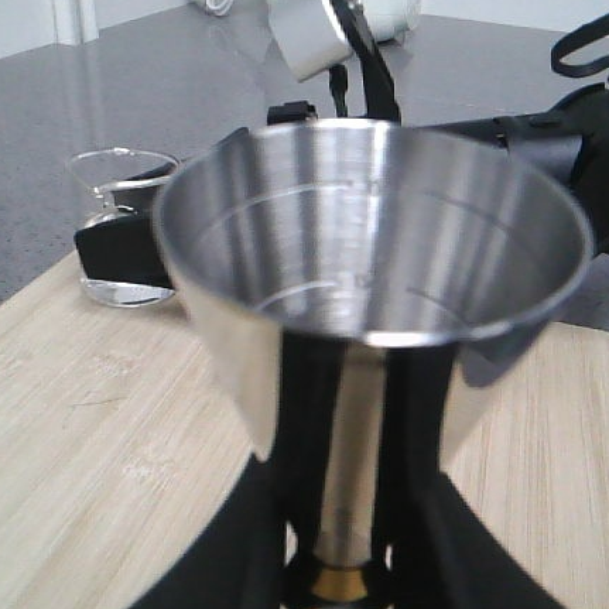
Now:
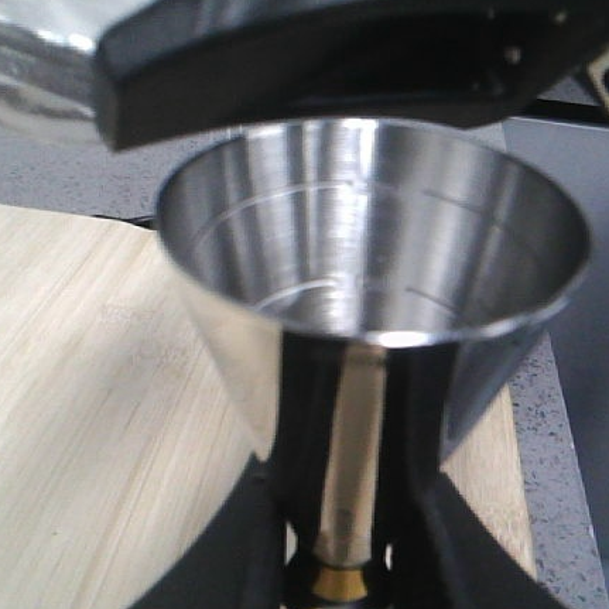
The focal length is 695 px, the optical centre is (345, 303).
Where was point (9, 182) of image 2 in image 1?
hidden
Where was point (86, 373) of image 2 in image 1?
hidden
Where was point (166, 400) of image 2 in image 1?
hidden
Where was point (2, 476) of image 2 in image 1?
[181, 484]
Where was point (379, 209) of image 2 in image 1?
moved
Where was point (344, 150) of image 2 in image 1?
moved
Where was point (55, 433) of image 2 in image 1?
[224, 450]
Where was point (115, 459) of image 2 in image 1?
hidden
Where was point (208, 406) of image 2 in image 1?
hidden
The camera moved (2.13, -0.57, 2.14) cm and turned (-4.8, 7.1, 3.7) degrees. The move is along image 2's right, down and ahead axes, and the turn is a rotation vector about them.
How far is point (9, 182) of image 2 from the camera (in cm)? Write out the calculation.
Match in image 1: hidden, so can't triangulate
Depth ~ 39.1 cm
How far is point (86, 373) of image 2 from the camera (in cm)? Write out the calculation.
Match in image 1: hidden, so can't triangulate
Depth ~ 24.6 cm
